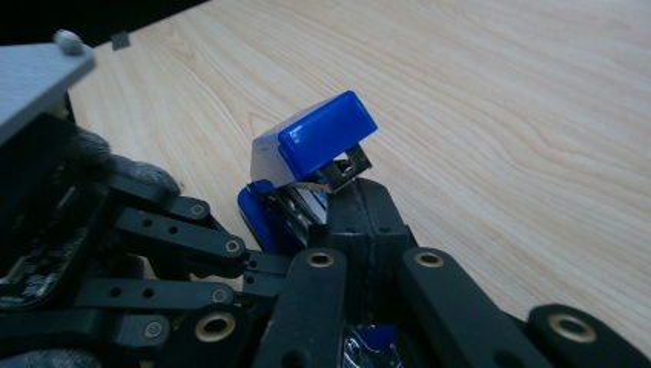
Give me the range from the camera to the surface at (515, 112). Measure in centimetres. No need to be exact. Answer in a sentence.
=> From where the picture was taken, the surface at (515, 112) is about 23 cm away.
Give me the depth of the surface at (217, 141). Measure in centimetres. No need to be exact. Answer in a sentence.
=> The depth of the surface at (217, 141) is 26 cm.
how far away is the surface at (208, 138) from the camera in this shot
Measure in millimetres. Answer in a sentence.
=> The surface at (208, 138) has a depth from the camera of 261 mm.
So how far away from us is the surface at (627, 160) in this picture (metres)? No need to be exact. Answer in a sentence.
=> Looking through the camera, the surface at (627, 160) is about 0.19 m away.
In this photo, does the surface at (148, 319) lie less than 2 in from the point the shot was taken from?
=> No.
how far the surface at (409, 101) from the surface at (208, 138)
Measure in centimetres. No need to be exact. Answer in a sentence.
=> The actual distance between the surface at (409, 101) and the surface at (208, 138) is close to 16 cm.
